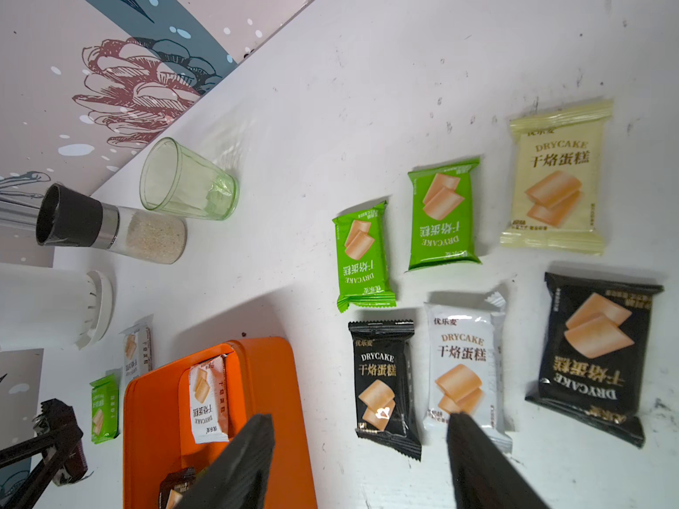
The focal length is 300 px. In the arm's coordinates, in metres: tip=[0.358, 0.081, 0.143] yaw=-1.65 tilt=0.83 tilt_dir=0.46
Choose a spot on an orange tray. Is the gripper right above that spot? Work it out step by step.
Orange tray: at (281, 387)
Going straight down, the gripper lands at: (445, 378)
Offset right in the image ≈ -0.138 m
Offset up in the image ≈ -0.016 m
Image right, in the arm's axes = (cos(yaw), sin(yaw)) = (cos(-1.65), sin(-1.65)) = (-0.079, -0.997)
Image up, in the arm's axes = (-sin(yaw), cos(yaw)) = (0.997, -0.079)
Move = offset right × image right + offset up × image up = -0.138 × (-0.079, -0.997) + (-0.016) × (0.997, -0.079) = (-0.005, 0.139) m
Goal = tip + move = (0.358, 0.081) + (-0.005, 0.139) = (0.353, 0.220) m
Length of the move = √((-0.005)² + 0.139²) = 0.139 m
Lined up (within 0.02 m)? 0.139 ≥ 0.02, so no
